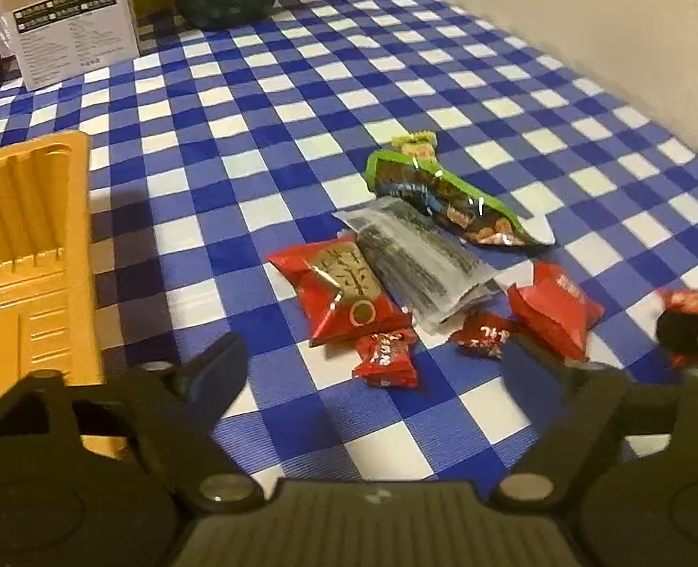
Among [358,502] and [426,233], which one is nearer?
[358,502]

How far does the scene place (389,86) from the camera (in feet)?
1.383

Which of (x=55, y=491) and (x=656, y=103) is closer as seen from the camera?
(x=55, y=491)

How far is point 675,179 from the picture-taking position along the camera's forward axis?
1.089ft

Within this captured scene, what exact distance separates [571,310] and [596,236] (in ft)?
0.335

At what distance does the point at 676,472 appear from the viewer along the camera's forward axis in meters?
0.058

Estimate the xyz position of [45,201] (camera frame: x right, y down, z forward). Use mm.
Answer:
(-184, -44, 268)

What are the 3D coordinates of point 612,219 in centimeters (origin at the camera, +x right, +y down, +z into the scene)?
(17.3, -3.9, 30.3)

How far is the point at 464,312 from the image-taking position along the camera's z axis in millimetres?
253

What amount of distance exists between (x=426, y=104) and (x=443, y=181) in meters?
0.153

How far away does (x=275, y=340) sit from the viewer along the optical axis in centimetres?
24.4

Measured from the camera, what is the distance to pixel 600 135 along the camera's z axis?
37.4 cm

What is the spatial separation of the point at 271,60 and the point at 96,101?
17.4cm

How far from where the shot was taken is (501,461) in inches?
7.85

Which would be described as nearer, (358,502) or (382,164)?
(358,502)

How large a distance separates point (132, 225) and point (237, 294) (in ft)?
0.308

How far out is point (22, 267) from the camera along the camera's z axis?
0.273 meters
